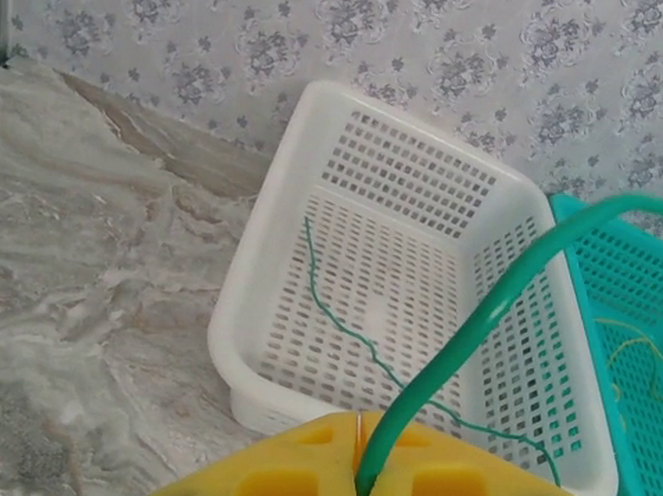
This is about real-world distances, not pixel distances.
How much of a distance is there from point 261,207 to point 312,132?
0.560 feet

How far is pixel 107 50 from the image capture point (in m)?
0.538

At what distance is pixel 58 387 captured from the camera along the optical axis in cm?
33.7

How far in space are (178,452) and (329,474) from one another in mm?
300

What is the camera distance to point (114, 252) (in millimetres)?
418

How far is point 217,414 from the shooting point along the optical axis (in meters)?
0.365

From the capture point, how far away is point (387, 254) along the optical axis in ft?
1.762

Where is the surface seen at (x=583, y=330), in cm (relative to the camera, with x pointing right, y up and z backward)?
(19.4, -6.4, -41.1)

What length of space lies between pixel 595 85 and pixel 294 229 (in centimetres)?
31.6

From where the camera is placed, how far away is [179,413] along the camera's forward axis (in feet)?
1.168

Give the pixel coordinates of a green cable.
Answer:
(490, 316)

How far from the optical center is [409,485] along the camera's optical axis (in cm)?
6.9

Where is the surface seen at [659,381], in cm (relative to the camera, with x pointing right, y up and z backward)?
(36.3, -14.8, -58.6)

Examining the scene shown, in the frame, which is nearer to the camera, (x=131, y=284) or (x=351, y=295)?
(x=131, y=284)

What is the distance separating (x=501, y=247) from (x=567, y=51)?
0.193 meters

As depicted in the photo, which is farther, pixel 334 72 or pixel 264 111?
pixel 264 111

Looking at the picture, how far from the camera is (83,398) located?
13.32 inches

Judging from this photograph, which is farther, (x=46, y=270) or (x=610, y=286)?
(x=610, y=286)
